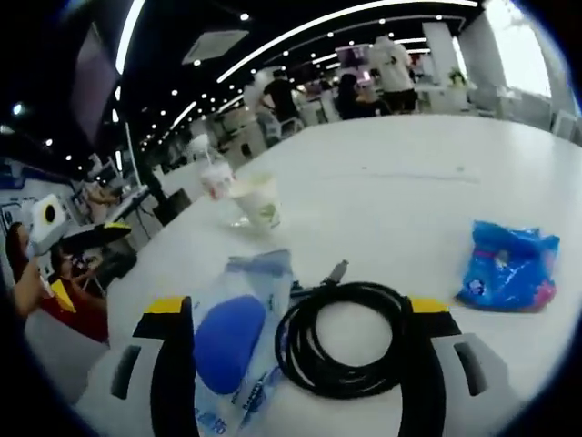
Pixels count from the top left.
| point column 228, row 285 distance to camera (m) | 0.21 |
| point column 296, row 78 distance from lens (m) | 2.77 |
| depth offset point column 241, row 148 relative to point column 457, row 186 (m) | 4.33 |
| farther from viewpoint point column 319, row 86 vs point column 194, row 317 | point column 319, row 86 |
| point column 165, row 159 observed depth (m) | 4.09 |
